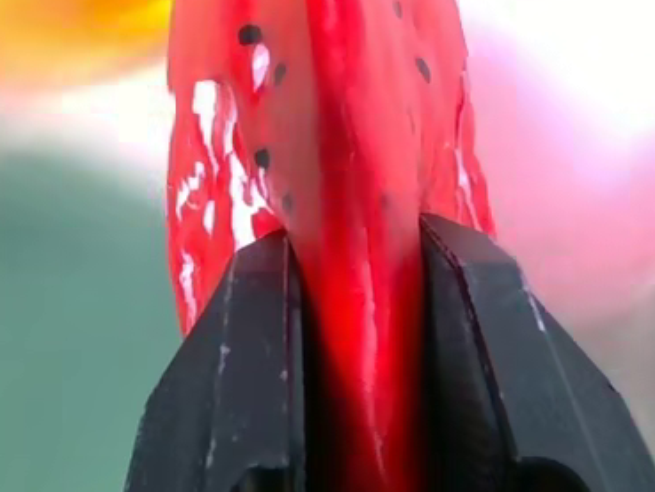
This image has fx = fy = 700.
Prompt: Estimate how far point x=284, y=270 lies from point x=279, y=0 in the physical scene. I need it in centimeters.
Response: 3.1

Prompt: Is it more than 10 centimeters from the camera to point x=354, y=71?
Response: No.

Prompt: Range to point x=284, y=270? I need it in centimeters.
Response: 7.3

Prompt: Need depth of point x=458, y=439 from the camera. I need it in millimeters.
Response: 66

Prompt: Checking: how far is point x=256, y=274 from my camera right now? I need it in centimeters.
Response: 7.2

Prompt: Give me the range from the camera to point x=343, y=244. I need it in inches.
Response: 2.8

